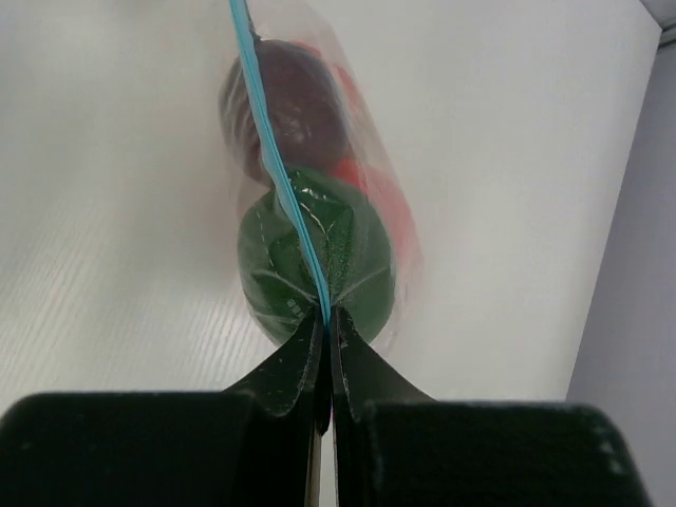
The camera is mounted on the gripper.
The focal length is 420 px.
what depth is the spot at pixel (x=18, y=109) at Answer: 24.6 cm
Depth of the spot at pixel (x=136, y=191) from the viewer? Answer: 27.6 cm
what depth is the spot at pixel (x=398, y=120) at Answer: 36.8 cm
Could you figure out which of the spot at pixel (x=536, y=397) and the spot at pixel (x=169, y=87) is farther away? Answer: the spot at pixel (x=536, y=397)
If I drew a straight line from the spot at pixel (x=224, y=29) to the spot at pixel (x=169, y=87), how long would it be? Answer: 6.1 cm
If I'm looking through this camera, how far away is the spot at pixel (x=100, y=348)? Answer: 26.8 cm
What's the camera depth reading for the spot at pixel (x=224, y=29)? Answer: 29.8 cm
